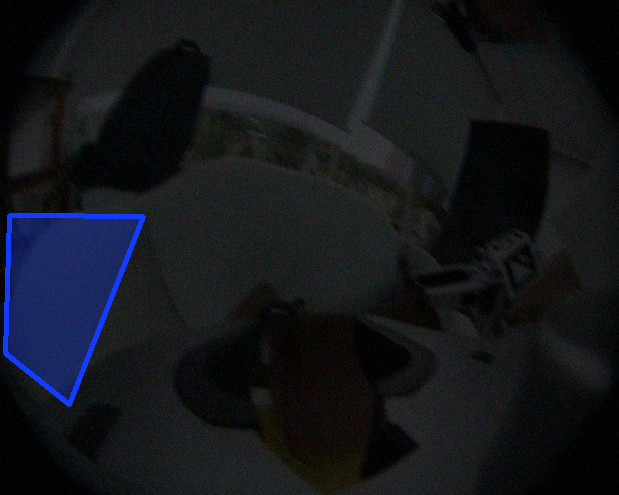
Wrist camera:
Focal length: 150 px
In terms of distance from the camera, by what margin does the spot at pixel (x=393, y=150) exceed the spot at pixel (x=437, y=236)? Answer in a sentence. The offset in depth of the spot at pixel (x=393, y=150) relative to the spot at pixel (x=437, y=236) is 8.0 centimetres.
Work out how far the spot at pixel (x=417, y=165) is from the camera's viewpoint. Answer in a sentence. Seen from the camera, the spot at pixel (x=417, y=165) lies at a depth of 59.6 centimetres.
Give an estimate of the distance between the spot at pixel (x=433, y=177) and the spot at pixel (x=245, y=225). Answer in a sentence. A string stretched from the spot at pixel (x=433, y=177) to the spot at pixel (x=245, y=225) would measure 102.2 centimetres.
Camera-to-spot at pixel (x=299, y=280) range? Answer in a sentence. From where the picture was taken, the spot at pixel (x=299, y=280) is about 20.7 centimetres away.
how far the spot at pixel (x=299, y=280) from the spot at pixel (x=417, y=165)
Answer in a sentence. Between the spot at pixel (x=299, y=280) and the spot at pixel (x=417, y=165), the distance is 84.0 centimetres.
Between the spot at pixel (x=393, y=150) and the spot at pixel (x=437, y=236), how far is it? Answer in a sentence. The real-world distance between the spot at pixel (x=437, y=236) and the spot at pixel (x=393, y=150) is approximately 44.9 centimetres.
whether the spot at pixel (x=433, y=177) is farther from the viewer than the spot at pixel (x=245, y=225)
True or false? true
